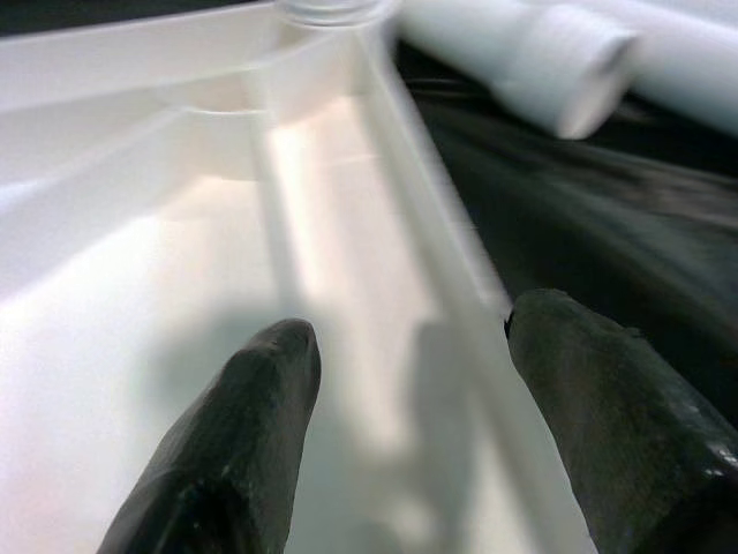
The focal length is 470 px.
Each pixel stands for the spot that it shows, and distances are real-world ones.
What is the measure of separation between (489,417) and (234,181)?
0.394 ft

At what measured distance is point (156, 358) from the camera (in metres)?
0.135

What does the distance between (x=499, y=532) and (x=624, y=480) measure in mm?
54

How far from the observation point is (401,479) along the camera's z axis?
4.53 inches

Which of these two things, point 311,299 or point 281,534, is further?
point 311,299

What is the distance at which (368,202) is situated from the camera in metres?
0.165

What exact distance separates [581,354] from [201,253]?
12.4 cm

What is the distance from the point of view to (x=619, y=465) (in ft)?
0.211

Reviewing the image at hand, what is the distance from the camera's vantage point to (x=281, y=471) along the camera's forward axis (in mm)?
70

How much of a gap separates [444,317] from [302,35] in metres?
0.122

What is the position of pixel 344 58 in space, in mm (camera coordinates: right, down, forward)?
(-11, -88, 188)

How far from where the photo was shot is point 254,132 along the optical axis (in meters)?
0.172

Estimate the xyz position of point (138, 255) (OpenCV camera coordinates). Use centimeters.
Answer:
(-7.9, -0.7, 15.8)

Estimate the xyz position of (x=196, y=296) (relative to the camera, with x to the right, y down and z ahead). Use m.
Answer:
(-0.055, 0.006, 0.148)

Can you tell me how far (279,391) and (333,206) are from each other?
10.1 cm

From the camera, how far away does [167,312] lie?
14.5cm

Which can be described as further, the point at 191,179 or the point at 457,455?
the point at 191,179

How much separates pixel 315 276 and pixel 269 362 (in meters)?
0.074

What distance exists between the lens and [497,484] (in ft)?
0.368

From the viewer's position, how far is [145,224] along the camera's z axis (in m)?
0.165

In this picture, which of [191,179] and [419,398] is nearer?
[419,398]

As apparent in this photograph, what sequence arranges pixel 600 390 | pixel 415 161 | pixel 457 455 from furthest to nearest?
pixel 415 161 > pixel 457 455 > pixel 600 390

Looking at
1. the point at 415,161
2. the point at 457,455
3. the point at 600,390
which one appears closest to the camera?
the point at 600,390
